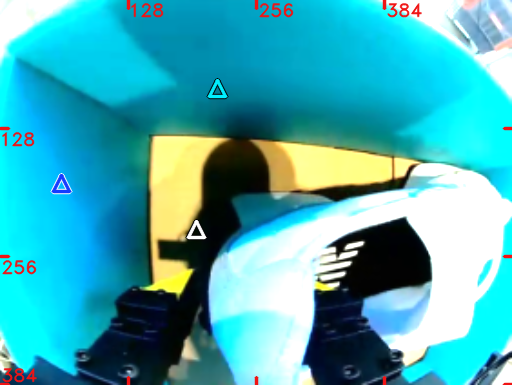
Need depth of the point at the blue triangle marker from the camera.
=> 62 mm
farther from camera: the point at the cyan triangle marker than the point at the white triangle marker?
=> no
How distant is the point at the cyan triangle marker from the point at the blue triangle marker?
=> 75 mm
